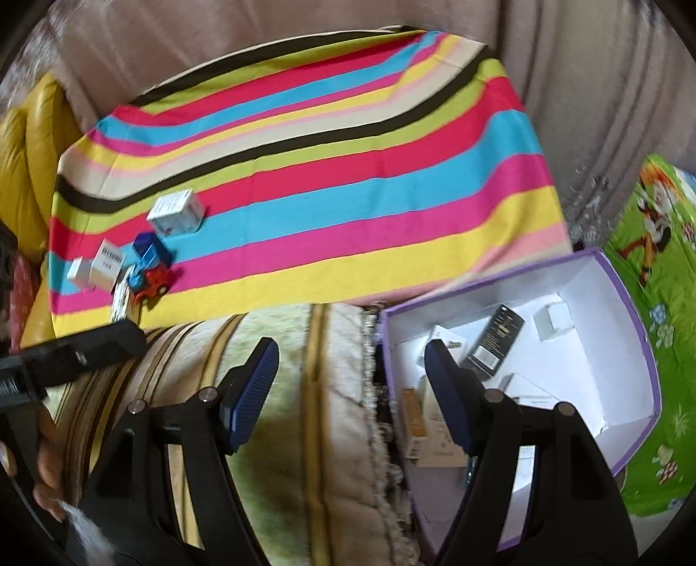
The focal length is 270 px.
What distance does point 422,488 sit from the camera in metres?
0.21

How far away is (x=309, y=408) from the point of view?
127mm

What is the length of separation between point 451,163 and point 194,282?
12.72 inches

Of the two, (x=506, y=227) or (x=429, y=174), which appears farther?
(x=429, y=174)

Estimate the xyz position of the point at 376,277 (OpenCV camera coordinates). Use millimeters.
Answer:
(21, 5, 235)

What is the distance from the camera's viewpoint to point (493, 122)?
0.800 feet

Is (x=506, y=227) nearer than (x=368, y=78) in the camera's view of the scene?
Yes

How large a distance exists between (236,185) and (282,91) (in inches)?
13.02

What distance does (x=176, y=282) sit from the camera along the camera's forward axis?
0.25 meters

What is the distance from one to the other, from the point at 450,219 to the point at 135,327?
10.86 inches

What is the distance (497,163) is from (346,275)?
196 millimetres

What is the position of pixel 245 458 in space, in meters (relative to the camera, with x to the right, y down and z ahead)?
(-0.050, 0.088, 0.096)

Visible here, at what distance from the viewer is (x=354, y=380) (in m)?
0.16

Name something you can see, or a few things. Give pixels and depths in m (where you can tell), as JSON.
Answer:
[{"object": "yellow cushion", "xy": [31, 150]}, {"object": "orange carton", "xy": [411, 418], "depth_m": 0.217}, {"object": "small white box", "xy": [555, 320], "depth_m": 0.258}, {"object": "green cartoon mat", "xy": [653, 282]}, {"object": "black carton", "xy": [498, 344], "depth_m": 0.251}]

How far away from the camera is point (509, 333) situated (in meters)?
0.26

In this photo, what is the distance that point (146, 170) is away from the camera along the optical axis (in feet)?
1.36

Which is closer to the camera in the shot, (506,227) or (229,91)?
(506,227)

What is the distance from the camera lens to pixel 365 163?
326mm
